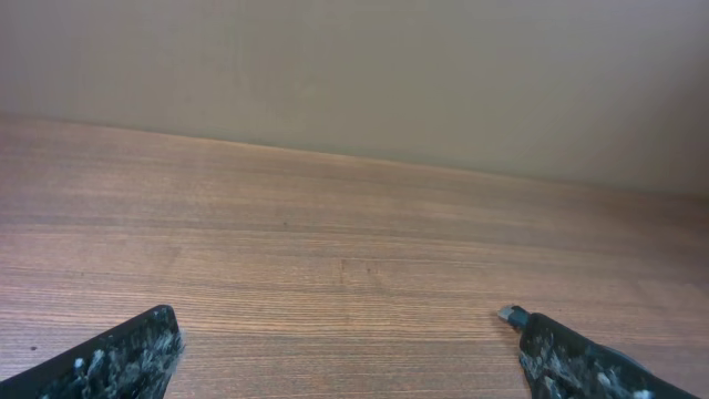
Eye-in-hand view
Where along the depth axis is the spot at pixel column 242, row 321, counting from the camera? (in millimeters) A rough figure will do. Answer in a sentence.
The camera depth at the spot at pixel column 242, row 321 is 296 millimeters.
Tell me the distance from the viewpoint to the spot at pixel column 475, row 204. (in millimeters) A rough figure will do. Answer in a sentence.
The spot at pixel column 475, row 204 appears at a camera distance of 561 millimeters.
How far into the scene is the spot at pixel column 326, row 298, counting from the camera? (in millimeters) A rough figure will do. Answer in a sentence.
From the viewpoint of this photo, the spot at pixel column 326, row 298 is 335 millimeters away.
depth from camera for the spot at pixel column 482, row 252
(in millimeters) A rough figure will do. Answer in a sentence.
Measured from the camera, the spot at pixel column 482, row 252 is 451 millimeters away.
